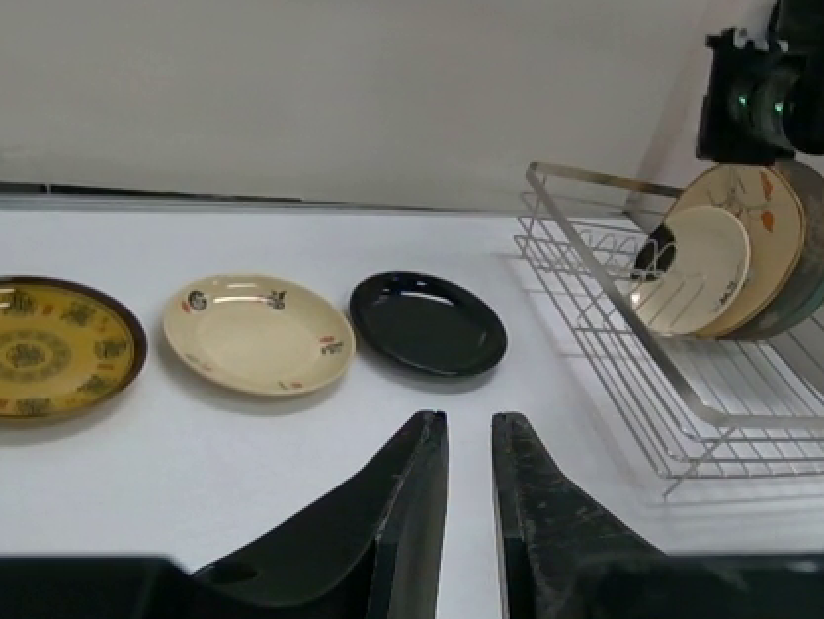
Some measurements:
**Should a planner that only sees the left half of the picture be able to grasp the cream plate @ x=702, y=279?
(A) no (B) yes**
A

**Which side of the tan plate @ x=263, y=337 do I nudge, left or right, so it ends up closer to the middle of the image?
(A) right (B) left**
B

